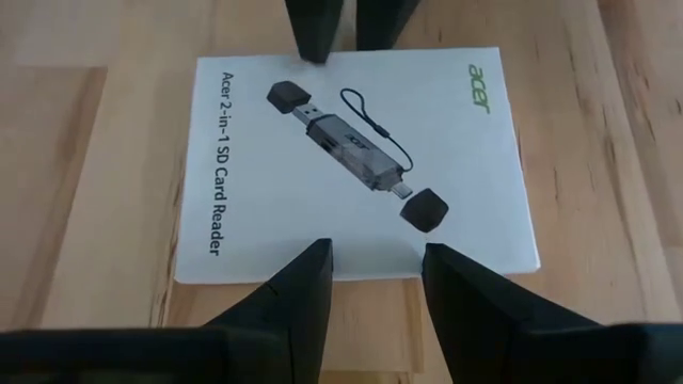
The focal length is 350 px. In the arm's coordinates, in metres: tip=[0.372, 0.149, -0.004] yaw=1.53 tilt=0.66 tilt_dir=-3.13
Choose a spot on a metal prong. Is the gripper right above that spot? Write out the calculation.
Metal prong: at (401, 190)
Spot straight below the gripper: (381, 252)
Error right in the picture ≈ 0.006 m
Error up in the picture ≈ 0.018 m
Picture right, in the arm's axes = (cos(yaw), sin(yaw)) = (cos(1.53), sin(1.53)) = (0.041, 0.999)
Picture up, in the arm's axes = (-sin(yaw), cos(yaw)) = (-0.999, 0.041)
Move = error right × picture right + error up × picture up = 0.006 × (0.041, 0.999) + 0.018 × (-0.999, 0.041) = (-0.018, 0.007) m
Goal = tip + move = (0.372, 0.149) + (-0.018, 0.007) = (0.354, 0.156) m
Length of the move = √((-0.018)² + 0.007²) = 0.019 m
Lined up (within 0.02 m)? 0.019 < 0.02, so yes
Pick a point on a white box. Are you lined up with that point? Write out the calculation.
White box: at (297, 201)
Spot straight below the gripper: (381, 252)
Error right in the picture ≈ -0.027 m
Error up in the picture ≈ 0.015 m
Picture right, in the arm's axes = (cos(yaw), sin(yaw)) = (cos(1.53), sin(1.53)) = (0.041, 0.999)
Picture up, in the arm's axes = (-sin(yaw), cos(yaw)) = (-0.999, 0.041)
Move = error right × picture right + error up × picture up = -0.027 × (0.041, 0.999) + 0.015 × (-0.999, 0.041) = (-0.016, -0.026) m
Goal = tip + move = (0.372, 0.149) + (-0.016, -0.026) = (0.356, 0.123) m
Length of the move = √((-0.016)² + (-0.026)²) = 0.031 m
Lined up (within 0.02 m)? 0.031 ≥ 0.02, so no
